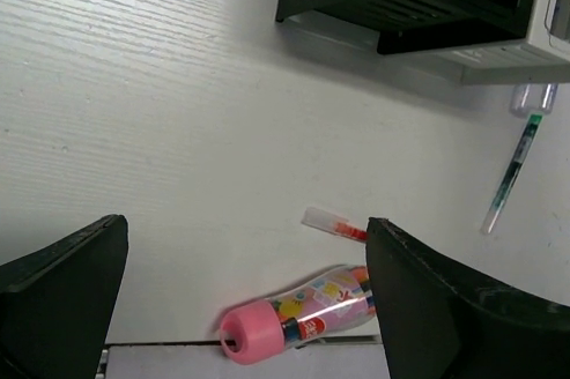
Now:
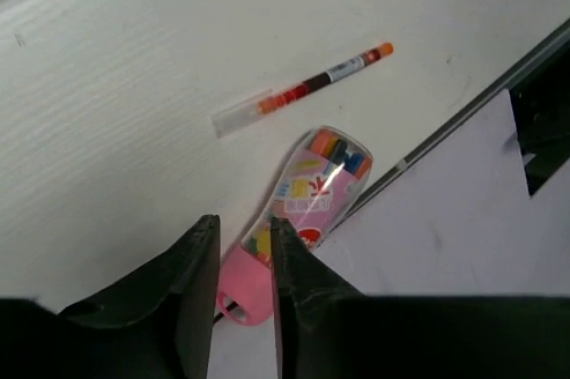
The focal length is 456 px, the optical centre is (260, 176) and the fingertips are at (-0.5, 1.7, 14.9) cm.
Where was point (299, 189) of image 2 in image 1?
[331, 290]
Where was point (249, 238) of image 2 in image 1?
[274, 300]
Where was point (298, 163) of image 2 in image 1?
[338, 275]
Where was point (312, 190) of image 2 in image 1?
[339, 296]
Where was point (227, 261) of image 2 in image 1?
[249, 304]
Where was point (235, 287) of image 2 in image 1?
[251, 323]
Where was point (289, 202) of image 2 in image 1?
[319, 294]
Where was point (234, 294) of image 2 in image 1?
[248, 327]
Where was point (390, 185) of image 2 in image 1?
[364, 346]
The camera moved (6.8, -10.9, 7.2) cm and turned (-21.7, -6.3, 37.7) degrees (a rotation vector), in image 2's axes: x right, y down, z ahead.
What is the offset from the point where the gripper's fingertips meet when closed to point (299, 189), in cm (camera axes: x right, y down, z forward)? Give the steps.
Match in image 1: (331, 290)
Lens distortion: small
With the camera's turn undone = (331, 290) rotated by (21.7, 6.3, -37.7) degrees = (381, 42)
Shift in y = 42 - 189 = -147 px
Pixels from centre = 42 - 176 = -134 px
Depth = (focal length * move down - pixels from centre * move ahead) / shift = (456 * (-10.9) - (-134) * 7.2) / (-147) = (-4970.4 - (-964.8)) / (-147) = -4005.6 / (-147) = 27.2 cm
Right of the camera = (x - centre x) * depth / focal length = (299 - 260) * 27.2 / 456 = 2.3 cm
Down from the camera = (y - centre y) * depth / focal length = (189 - 176) * 27.2 / 456 = 0.8 cm
Offset = (right, down, depth) - fingertips = (2.3, 0.8, 27.2) - (-0.5, 1.7, 14.9) = (2.8, -0.9, 12.3) cm
If I closed now, would that point be between the fingertips? no
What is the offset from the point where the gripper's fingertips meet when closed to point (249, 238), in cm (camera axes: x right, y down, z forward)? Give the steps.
Match in image 1: (274, 300)
Lens distortion: small
With the camera's turn undone = (274, 300) rotated by (21.7, 6.3, -37.7) degrees = (338, 86)
Shift in y = 86 - 238 = -152 px
Pixels from centre = 86 - 176 = -90 px
Depth = (focal length * move down - pixels from centre * move ahead) / shift = (456 * (-10.9) - (-90) * 7.2) / (-152) = (-4970.4 - (-648)) / (-152) = -4322.4 / (-152) = 28.4 cm
Right of the camera = (x - centre x) * depth / focal length = (249 - 260) * 28.4 / 456 = -0.7 cm
Down from the camera = (y - centre y) * depth / focal length = (238 - 176) * 28.4 / 456 = 3.9 cm
Offset = (right, down, depth) - fingertips = (-0.7, 3.9, 28.4) - (-0.5, 1.7, 14.9) = (-0.2, 2.2, 13.5) cm
If I closed now, would that point be between the fingertips? no
